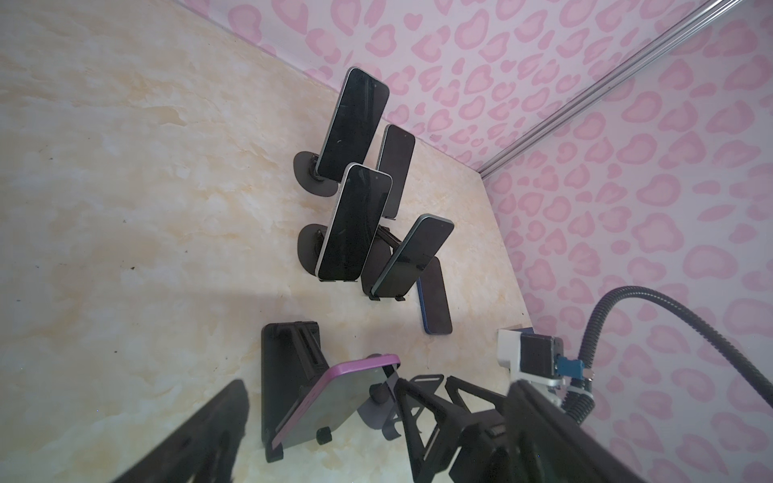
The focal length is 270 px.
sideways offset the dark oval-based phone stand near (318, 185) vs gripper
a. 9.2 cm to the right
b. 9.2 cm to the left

b

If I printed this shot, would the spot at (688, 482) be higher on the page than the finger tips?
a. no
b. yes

a

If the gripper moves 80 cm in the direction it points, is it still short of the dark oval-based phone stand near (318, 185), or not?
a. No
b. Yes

a

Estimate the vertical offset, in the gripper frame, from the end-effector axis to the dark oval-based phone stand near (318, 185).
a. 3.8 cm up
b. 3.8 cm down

b

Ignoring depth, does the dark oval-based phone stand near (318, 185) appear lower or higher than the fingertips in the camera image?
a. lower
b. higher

b

